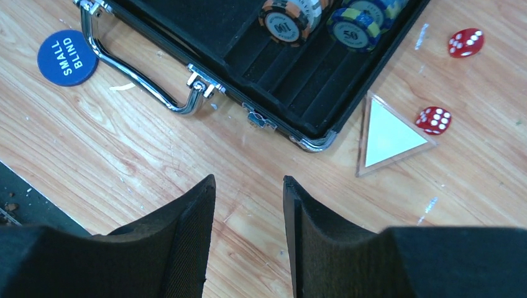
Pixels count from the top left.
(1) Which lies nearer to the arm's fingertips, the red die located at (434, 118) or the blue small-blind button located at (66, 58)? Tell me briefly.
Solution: closer: the red die
